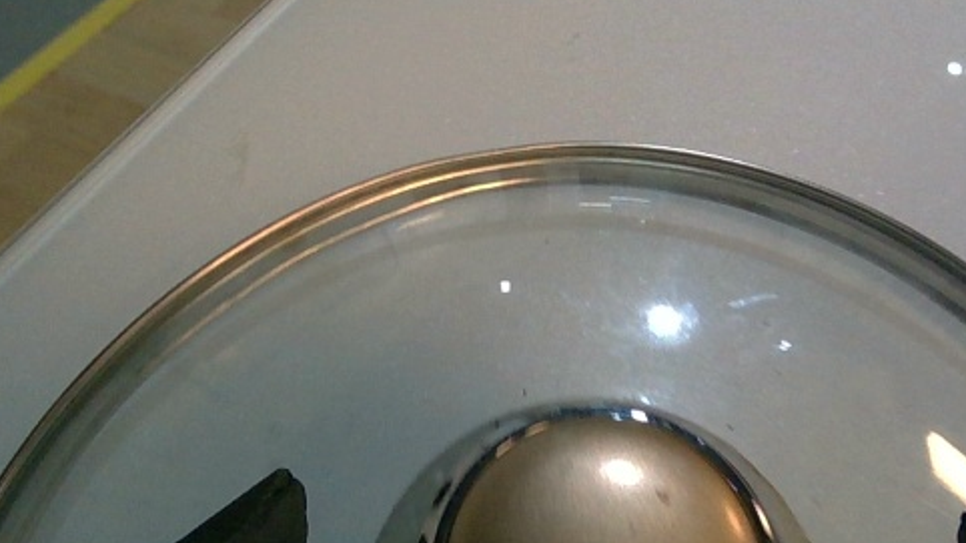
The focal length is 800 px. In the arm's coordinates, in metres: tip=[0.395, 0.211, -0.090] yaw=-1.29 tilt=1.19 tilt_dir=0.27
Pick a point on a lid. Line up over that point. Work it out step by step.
Lid: pixel (449, 303)
Going straight down, the gripper lands at: (627, 504)
Offset right in the picture ≈ -0.034 m
Offset up in the picture ≈ 0.086 m
Picture right, in the arm's axes = (cos(yaw), sin(yaw)) = (cos(-1.29), sin(-1.29)) = (0.277, -0.961)
Picture up, in the arm's axes = (-sin(yaw), cos(yaw)) = (0.961, 0.277)
Move = offset right * picture right + offset up * picture up = -0.034 * (0.277, -0.961) + 0.086 * (0.961, 0.277) = (0.073, 0.056) m
Target = tip + move = (0.395, 0.211) + (0.073, 0.056) = (0.468, 0.267) m
Distance to move = sqrt(0.073^2 + 0.056^2) = 0.092 m
Lined up before moving (within 0.02 m)? 0.092 >= 0.02, so no
